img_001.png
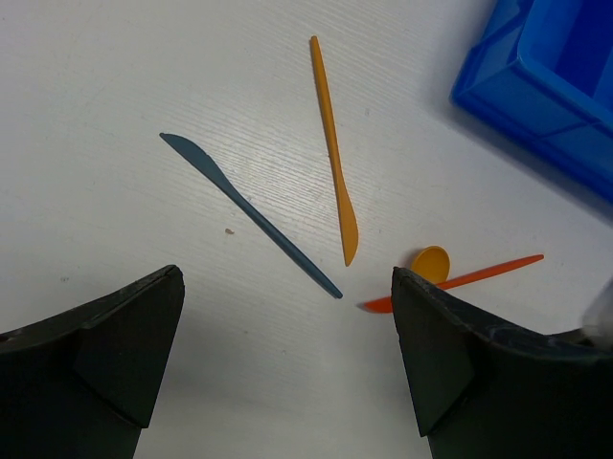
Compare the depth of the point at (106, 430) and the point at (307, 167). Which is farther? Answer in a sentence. That's the point at (307, 167).
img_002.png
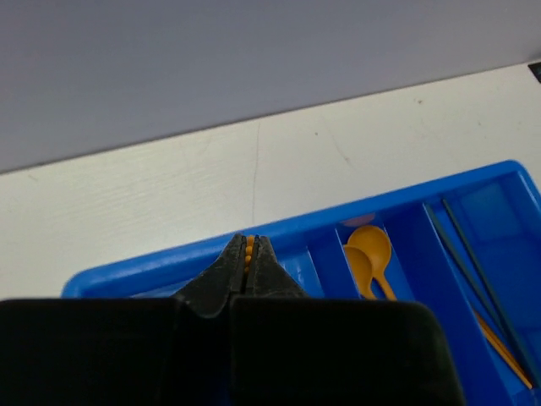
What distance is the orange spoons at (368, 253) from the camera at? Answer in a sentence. I'd estimate 0.285m.
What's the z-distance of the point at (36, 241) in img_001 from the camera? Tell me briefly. Estimated at 0.262m.
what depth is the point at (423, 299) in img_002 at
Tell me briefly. 0.288m from the camera.
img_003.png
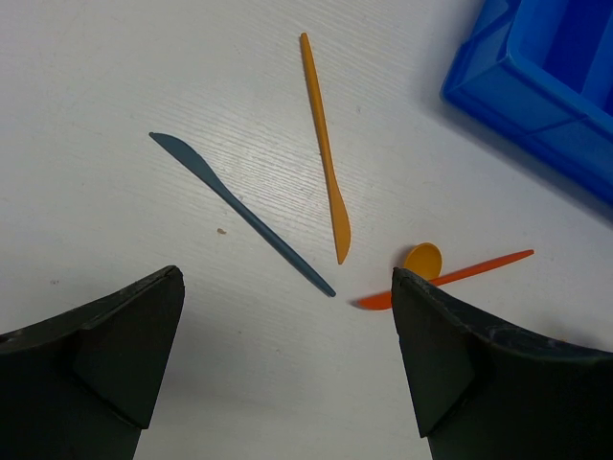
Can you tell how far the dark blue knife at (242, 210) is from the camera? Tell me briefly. Depth: 0.292m.
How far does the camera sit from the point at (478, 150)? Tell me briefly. About 0.346m.
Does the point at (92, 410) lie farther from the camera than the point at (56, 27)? no
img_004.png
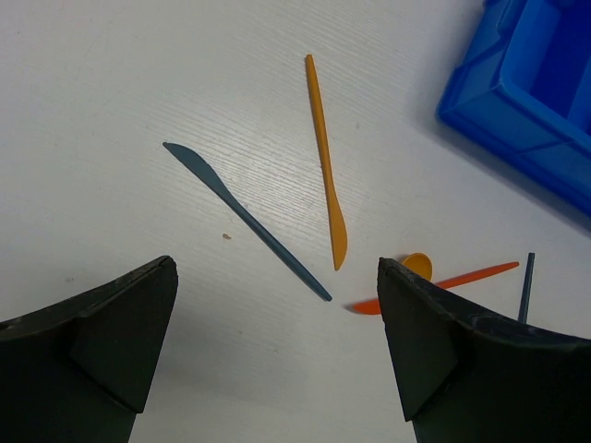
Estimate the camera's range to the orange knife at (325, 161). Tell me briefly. Maybe 0.316m.
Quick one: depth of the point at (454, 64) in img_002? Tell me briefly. Around 0.381m.
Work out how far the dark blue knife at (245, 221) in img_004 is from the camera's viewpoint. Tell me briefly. About 0.300m from the camera.
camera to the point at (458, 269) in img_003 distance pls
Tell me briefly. 0.339m.
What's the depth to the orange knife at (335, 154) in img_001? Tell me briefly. 0.308m.
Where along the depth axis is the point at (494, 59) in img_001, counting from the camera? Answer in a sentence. It's about 0.292m away.
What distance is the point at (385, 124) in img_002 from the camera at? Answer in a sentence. It's about 0.363m away.
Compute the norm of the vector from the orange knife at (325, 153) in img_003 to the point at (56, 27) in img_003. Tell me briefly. About 0.215m.
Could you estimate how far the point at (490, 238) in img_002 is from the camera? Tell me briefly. 0.302m.
